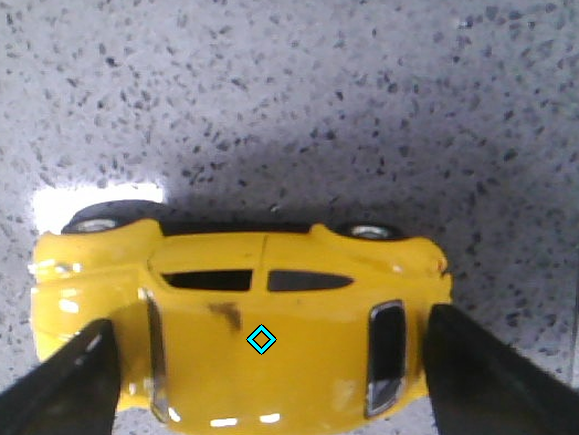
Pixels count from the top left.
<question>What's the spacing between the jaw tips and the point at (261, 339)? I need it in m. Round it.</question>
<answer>around 0.01 m</answer>
